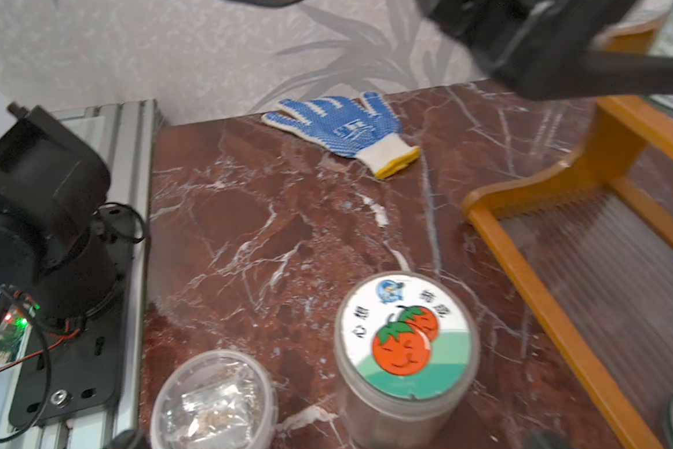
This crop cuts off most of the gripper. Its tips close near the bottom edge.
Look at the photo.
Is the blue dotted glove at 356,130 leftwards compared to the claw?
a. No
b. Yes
a
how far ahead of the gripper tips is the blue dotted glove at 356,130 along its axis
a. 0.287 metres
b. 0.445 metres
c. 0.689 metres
b
